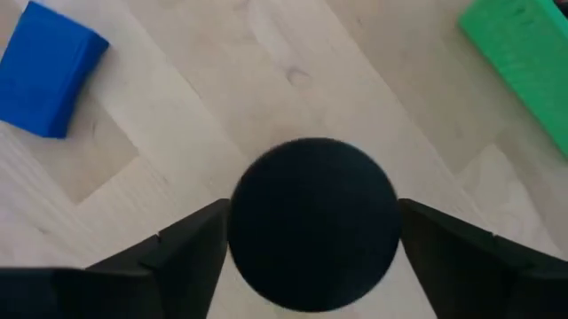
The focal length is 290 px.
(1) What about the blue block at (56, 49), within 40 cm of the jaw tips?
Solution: Yes
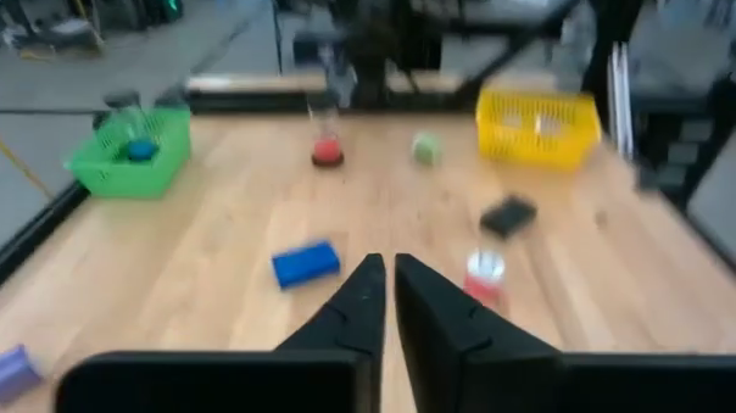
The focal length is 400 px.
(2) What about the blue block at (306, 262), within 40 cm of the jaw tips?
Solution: Yes
